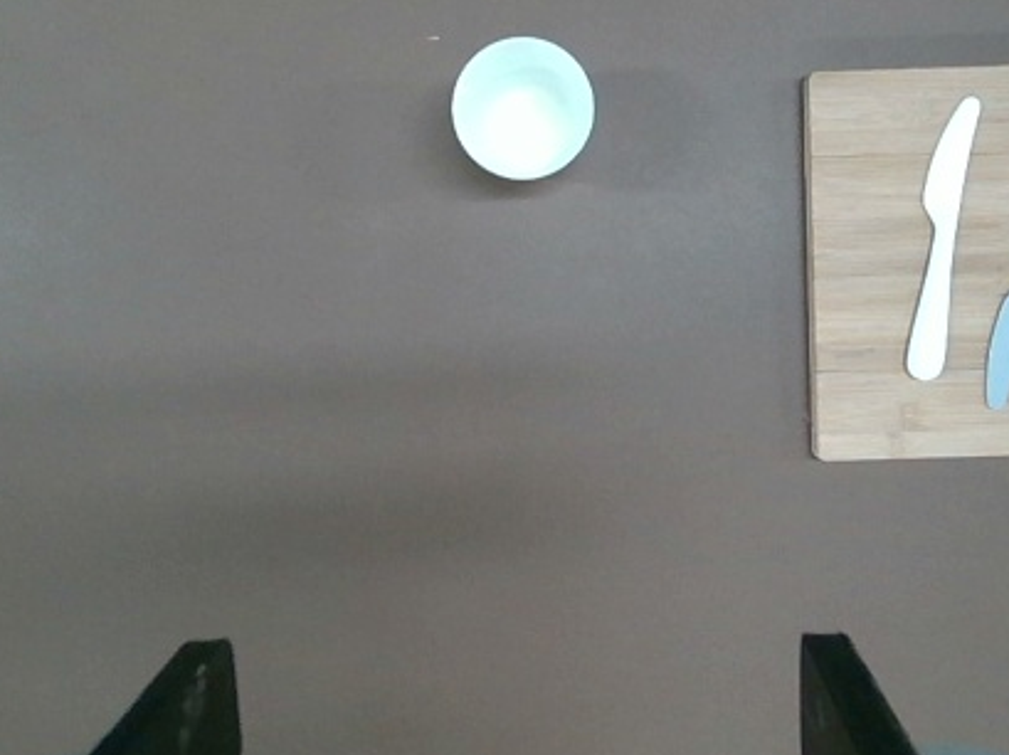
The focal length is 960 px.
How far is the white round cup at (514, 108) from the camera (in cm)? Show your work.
True size ≈ 7.7 cm
Edge pixels: (452, 108), (593, 108)
Size in pixels = 593 - 452 = 141 px
Depth = focal length × true size / size in pixels = 960 × 7.7 / 141 = 52.4 cm
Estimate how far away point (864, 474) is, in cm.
59.6
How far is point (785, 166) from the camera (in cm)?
59.2
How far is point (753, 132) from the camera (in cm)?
59.1
